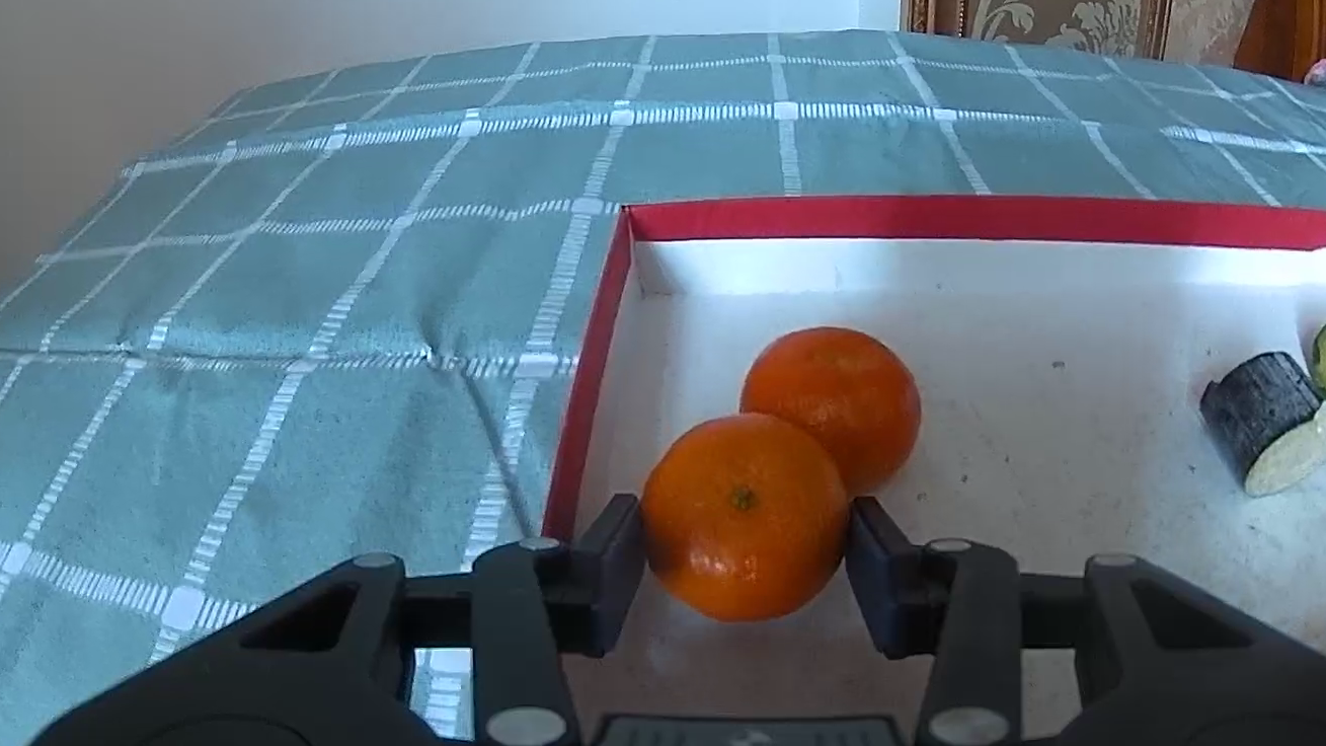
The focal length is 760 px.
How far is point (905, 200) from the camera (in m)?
0.252
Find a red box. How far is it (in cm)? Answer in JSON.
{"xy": [972, 216], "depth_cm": 25.5}
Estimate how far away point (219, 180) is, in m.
0.370
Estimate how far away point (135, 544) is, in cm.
16.7
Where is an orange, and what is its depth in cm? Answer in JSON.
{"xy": [745, 518], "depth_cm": 13.3}
